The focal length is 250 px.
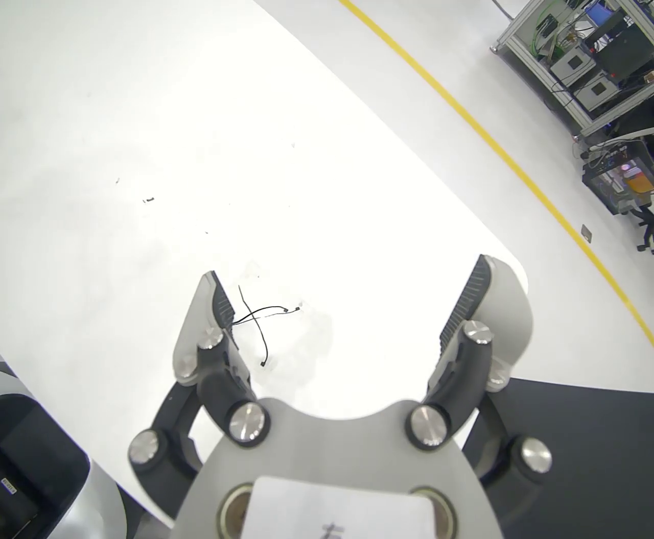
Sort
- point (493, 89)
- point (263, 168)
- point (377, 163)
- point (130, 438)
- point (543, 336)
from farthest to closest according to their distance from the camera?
point (493, 89)
point (543, 336)
point (377, 163)
point (263, 168)
point (130, 438)

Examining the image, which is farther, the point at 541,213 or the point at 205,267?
the point at 541,213

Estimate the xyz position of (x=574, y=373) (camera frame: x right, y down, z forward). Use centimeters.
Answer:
(154.8, 76.1, 142.9)

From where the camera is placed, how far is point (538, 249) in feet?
5.350

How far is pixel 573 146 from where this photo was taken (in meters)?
2.241

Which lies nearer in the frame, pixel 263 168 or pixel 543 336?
pixel 263 168

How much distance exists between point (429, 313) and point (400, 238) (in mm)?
126

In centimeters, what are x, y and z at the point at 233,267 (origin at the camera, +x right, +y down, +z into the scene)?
(-12.2, 1.5, 29.9)

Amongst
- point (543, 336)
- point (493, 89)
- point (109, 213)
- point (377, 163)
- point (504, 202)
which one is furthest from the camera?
point (493, 89)

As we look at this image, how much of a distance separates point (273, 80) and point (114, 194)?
31.1 centimetres

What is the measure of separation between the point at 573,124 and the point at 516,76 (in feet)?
2.676

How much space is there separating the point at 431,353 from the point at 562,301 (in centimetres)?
187.0

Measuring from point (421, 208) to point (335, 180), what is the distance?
16.1 cm

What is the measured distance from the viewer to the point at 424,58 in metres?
1.885

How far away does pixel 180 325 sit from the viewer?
0.859 ft

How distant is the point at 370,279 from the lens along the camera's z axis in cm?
35.4

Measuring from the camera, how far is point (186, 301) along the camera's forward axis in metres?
0.271

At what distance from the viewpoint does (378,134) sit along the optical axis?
0.442 m

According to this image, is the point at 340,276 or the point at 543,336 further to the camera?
the point at 543,336

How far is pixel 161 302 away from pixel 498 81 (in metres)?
3.054

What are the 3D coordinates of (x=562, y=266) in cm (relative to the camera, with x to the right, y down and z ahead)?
(165.5, 8.2, 166.4)

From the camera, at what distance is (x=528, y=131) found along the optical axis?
2.039 meters

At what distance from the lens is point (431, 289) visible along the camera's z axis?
382 millimetres
